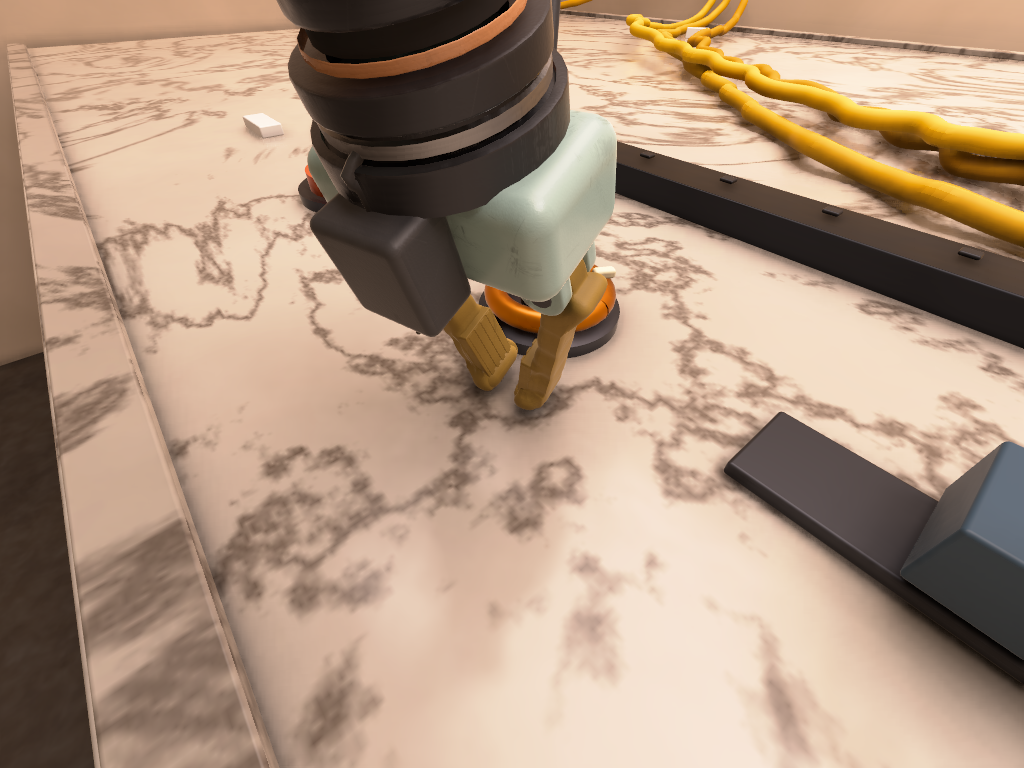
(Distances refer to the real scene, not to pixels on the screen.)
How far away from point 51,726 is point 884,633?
1.218m

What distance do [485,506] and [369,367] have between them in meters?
0.112

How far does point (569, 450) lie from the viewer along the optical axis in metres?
0.209

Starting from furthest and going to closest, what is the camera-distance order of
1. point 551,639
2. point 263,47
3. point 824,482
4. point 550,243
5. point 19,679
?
point 263,47, point 19,679, point 824,482, point 551,639, point 550,243

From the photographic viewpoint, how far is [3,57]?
112.0 centimetres

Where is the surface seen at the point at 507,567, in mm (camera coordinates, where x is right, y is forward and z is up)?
(-2, 169, -70)

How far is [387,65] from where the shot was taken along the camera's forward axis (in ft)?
0.286

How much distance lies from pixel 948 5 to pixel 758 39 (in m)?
0.431

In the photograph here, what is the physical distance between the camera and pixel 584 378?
0.245 meters

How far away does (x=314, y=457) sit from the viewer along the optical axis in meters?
0.206

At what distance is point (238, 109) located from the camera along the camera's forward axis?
0.675 meters

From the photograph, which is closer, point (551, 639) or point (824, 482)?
point (551, 639)

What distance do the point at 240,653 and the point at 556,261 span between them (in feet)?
0.534

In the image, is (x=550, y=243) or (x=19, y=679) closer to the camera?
(x=550, y=243)

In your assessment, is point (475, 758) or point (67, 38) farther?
point (67, 38)

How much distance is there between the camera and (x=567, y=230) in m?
0.114

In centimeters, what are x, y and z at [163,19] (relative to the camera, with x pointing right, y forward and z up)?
(-99.5, 126.1, 104.1)

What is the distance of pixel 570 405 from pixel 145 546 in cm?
18.4

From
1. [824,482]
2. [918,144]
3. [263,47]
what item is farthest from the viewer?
[263,47]

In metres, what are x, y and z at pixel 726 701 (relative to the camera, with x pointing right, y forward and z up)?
(0.067, 0.138, -0.100)

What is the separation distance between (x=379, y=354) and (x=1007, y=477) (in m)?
0.271

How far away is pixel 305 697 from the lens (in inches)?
5.47

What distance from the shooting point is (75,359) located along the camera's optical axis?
0.235 m
